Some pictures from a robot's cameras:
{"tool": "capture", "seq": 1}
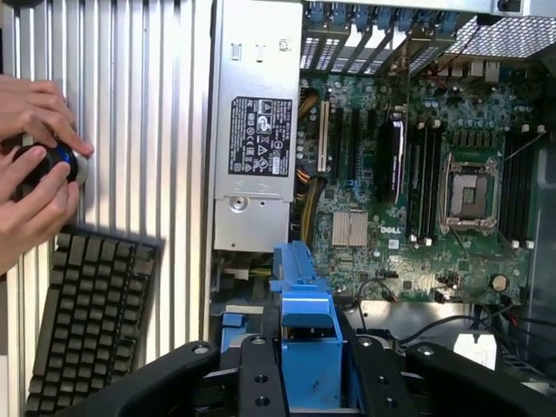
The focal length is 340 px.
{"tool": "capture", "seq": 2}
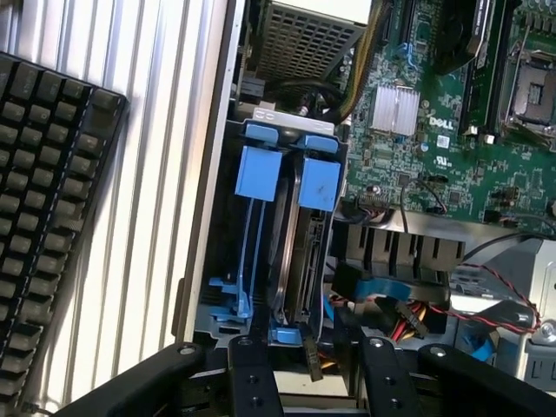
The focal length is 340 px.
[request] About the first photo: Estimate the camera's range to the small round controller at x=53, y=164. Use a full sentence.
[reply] The photo places the small round controller at x=53, y=164 at a depth of 0.401m.
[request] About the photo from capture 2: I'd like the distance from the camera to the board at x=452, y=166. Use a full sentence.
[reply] The range from the camera to the board at x=452, y=166 is 0.349m.
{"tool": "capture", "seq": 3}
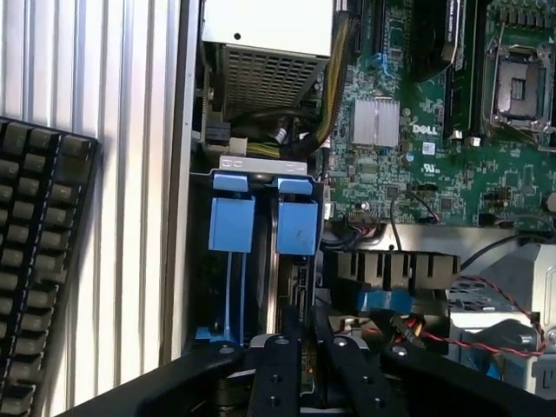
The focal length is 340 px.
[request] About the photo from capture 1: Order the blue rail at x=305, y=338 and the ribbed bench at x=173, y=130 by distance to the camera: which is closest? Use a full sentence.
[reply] Looking at the blue rail at x=305, y=338 and the ribbed bench at x=173, y=130, the camera sits closer to the blue rail.
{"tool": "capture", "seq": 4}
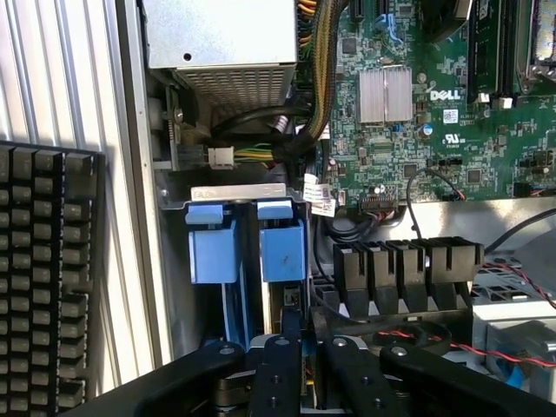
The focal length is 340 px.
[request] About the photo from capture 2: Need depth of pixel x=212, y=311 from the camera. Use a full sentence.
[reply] Pixel x=212, y=311 is at a depth of 0.208m.
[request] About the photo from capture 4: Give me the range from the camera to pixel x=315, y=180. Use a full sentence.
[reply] Pixel x=315, y=180 is at a depth of 0.242m.
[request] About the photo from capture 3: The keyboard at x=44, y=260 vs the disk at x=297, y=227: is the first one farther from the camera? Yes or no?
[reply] yes
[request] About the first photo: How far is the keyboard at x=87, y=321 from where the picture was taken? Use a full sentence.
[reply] The camera sees the keyboard at x=87, y=321 at a depth of 0.434m.
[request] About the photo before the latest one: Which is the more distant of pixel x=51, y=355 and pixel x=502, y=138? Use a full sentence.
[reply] Of pixel x=51, y=355 and pixel x=502, y=138, the more distant from the viewpoint is pixel x=502, y=138.
